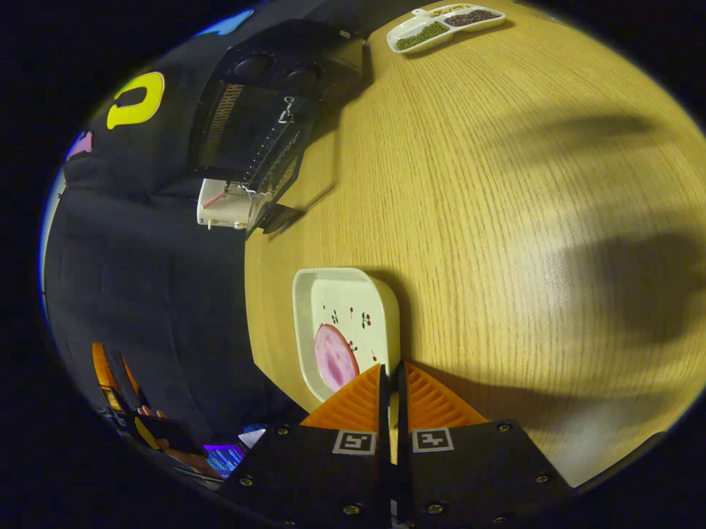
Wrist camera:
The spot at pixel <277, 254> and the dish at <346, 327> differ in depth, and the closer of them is the dish at <346, 327>.
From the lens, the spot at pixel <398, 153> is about 16.3 centimetres away.
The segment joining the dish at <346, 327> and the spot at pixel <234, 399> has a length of 123.7 centimetres.
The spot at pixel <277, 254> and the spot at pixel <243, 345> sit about 97.3 centimetres from each other.
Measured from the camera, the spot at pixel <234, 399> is 94.0 centimetres away.
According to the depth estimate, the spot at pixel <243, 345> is 108.4 centimetres from the camera.
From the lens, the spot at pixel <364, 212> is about 19.4 centimetres away.
